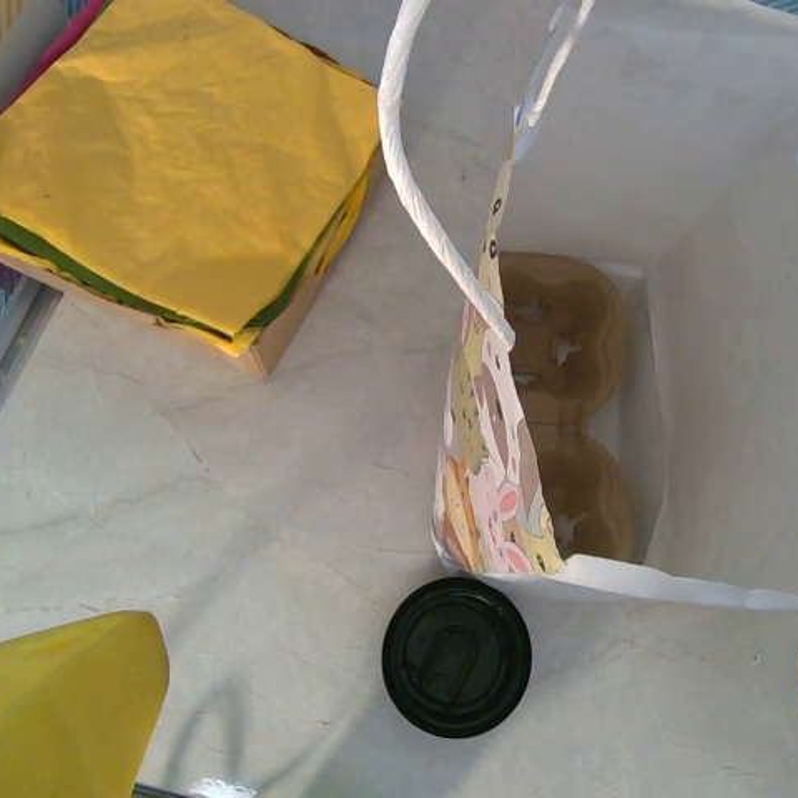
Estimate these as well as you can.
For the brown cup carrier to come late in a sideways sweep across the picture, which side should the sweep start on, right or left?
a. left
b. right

a

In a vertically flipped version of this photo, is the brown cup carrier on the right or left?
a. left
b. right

b

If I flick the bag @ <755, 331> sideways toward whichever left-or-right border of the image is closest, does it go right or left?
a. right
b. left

a

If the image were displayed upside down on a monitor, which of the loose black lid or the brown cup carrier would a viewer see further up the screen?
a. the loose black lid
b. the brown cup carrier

a

